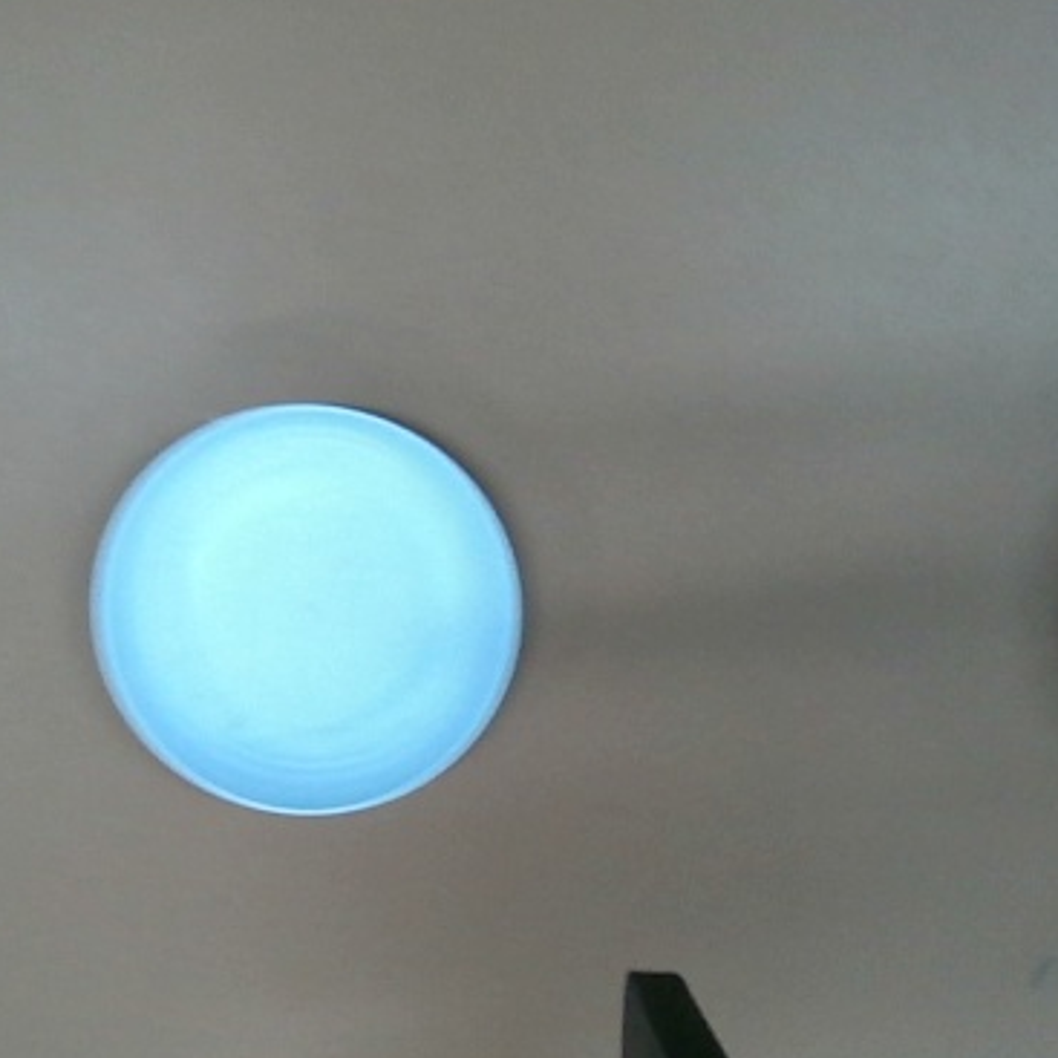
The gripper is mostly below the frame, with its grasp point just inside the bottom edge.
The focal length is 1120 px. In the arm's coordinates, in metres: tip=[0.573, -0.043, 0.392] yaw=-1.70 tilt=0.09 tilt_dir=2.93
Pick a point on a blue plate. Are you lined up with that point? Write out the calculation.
Blue plate: pixel (307, 586)
Going straight down, the gripper lands at: (348, 605)
Error right in the image ≈ -0.019 m
Error up in the image ≈ 0.010 m
Image right, in the arm's axes = (cos(yaw), sin(yaw)) = (cos(-1.70), sin(-1.70)) = (-0.129, -0.992)
Image up, in the arm's axes = (-sin(yaw), cos(yaw)) = (0.992, -0.129)
Move = error right × image right + error up × image up = -0.019 × (-0.129, -0.992) + 0.010 × (0.992, -0.129) = (0.012, 0.018) m
Goal = tip + move = (0.573, -0.043) + (0.012, 0.018) = (0.585, -0.025) m
Distance to move = √(0.012² + 0.018²) = 0.022 m
Lined up (within 0.02 m)? 0.022 ≥ 0.02, so no
